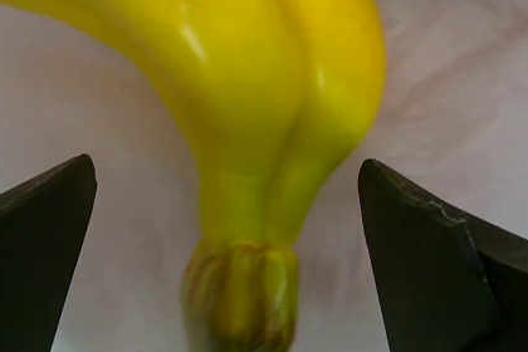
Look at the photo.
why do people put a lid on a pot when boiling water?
the lid traps heat so the water boils faster.
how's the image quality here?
it's a bit soft and blurry, with some shiny highlights.
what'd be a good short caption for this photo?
bunch of bananas between open gripper fingers
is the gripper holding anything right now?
nothing, it looks open
